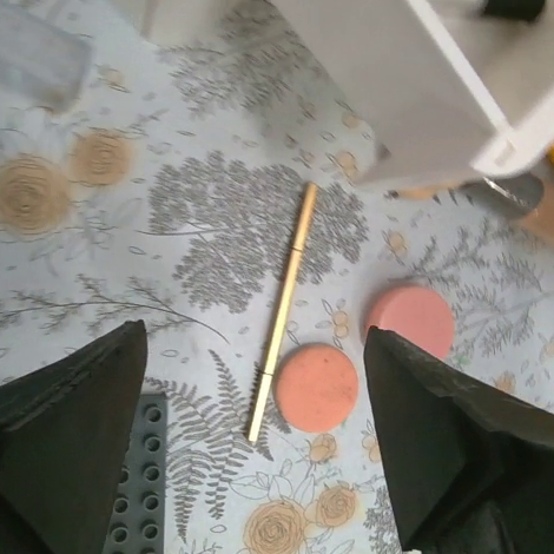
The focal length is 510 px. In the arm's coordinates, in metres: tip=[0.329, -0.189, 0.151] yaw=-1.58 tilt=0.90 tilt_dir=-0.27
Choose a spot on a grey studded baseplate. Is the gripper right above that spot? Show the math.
Grey studded baseplate: at (137, 515)
Spot straight below the gripper: (178, 306)
Error right in the image ≈ -0.023 m
Error up in the image ≈ -0.112 m
Image right, in the arm's axes = (cos(yaw), sin(yaw)) = (cos(-1.58), sin(-1.58)) = (-0.009, -1.000)
Image up, in the arm's axes = (-sin(yaw), cos(yaw)) = (1.000, -0.009)
Move = error right × image right + error up × image up = -0.023 × (-0.009, -1.000) + (-0.112) × (1.000, -0.009) = (-0.112, 0.024) m
Goal = tip + move = (0.329, -0.189) + (-0.112, 0.024) = (0.217, -0.165) m
Distance to move = √((-0.112)² + 0.024²) = 0.115 m
Lined up (within 0.02 m)? 0.115 ≥ 0.02, so no
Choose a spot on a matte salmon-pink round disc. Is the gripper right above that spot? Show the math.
Matte salmon-pink round disc: at (317, 376)
Spot straight below the gripper: (178, 306)
Error right in the image ≈ 0.080 m
Error up in the image ≈ -0.042 m
Image right, in the arm's axes = (cos(yaw), sin(yaw)) = (cos(-1.58), sin(-1.58)) = (-0.009, -1.000)
Image up, in the arm's axes = (-sin(yaw), cos(yaw)) = (1.000, -0.009)
Move = error right × image right + error up × image up = 0.080 × (-0.009, -1.000) + (-0.042) × (1.000, -0.009) = (-0.043, -0.080) m
Goal = tip + move = (0.329, -0.189) + (-0.043, -0.080) = (0.286, -0.269) m
Distance to move = √((-0.043)² + (-0.080)²) = 0.091 m
Lined up (within 0.02 m)? 0.091 ≥ 0.02, so no
